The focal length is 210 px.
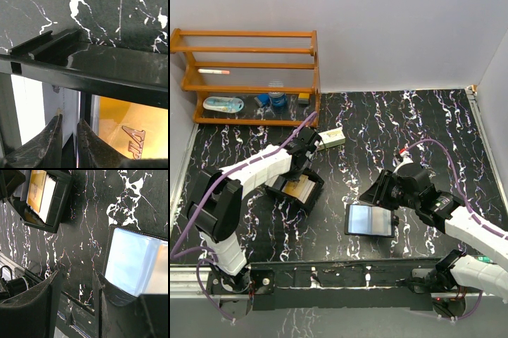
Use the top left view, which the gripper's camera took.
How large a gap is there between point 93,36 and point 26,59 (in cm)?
7.7

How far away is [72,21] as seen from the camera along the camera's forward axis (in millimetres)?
175

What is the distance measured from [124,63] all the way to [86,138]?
0.051 meters

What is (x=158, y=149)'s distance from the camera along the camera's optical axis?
14.5 centimetres

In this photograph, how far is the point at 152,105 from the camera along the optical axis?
0.305 feet

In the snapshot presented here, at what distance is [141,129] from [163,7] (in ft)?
0.274

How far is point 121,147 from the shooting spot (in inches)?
6.18

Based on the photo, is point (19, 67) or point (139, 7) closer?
point (19, 67)

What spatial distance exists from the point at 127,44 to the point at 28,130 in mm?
101

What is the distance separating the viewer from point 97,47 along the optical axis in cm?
15.9

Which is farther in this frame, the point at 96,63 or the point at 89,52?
the point at 89,52

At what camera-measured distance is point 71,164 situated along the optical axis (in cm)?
17.3

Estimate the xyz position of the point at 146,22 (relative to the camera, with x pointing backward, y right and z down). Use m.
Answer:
(-0.154, 0.044, -0.043)

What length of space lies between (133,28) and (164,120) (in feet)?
0.230

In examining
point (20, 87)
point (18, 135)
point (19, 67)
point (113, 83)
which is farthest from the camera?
point (18, 135)

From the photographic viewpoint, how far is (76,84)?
0.332ft

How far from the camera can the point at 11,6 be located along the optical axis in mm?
190

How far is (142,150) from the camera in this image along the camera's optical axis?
151 mm

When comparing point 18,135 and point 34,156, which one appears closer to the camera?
point 34,156

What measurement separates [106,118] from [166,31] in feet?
0.244

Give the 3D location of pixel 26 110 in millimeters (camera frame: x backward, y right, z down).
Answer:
(-150, -41, 20)

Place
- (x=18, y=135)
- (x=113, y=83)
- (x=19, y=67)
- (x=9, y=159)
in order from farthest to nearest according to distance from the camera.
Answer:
(x=18, y=135), (x=19, y=67), (x=113, y=83), (x=9, y=159)

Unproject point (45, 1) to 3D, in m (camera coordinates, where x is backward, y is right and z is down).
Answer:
(-0.177, -0.032, -0.068)
